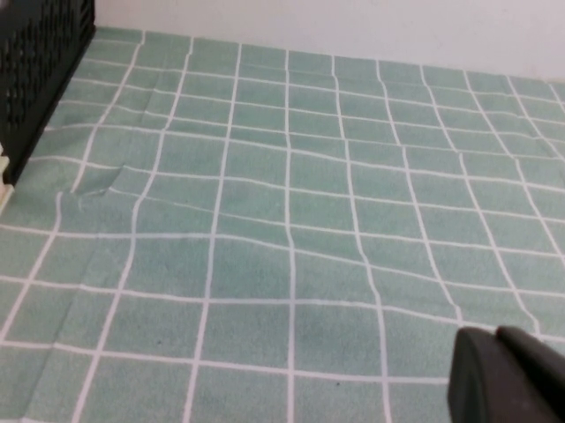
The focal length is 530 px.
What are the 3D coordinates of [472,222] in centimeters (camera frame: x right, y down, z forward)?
(14.7, 0.4, 40.0)

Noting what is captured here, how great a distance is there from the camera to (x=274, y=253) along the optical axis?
0.338 metres

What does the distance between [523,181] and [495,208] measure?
56 mm

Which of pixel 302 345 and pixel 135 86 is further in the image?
pixel 135 86

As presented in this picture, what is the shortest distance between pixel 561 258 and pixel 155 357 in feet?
0.956

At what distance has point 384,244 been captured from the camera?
0.366 meters

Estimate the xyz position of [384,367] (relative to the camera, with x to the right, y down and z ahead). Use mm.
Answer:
(58, 81, 287)

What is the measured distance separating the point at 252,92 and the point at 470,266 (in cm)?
25.4

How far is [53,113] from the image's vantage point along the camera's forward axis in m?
0.422

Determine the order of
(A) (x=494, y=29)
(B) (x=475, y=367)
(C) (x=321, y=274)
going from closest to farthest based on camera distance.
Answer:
(B) (x=475, y=367) < (C) (x=321, y=274) < (A) (x=494, y=29)

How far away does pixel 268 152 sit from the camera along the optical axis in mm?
425

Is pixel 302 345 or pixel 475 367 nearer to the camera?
pixel 475 367

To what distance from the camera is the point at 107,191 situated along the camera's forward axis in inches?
13.76

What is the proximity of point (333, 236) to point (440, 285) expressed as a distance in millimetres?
76

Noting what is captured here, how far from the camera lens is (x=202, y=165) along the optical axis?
1.308 ft

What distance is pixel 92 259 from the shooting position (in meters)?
0.312

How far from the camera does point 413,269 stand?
0.352 metres

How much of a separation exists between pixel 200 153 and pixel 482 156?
0.247 m

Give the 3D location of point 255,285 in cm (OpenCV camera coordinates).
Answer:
(-1.2, 4.0, 31.5)

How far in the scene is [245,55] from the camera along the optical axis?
1.807ft

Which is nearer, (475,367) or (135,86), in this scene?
(475,367)

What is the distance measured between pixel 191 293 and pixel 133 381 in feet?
0.197

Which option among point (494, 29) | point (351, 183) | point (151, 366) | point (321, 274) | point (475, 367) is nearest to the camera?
point (475, 367)
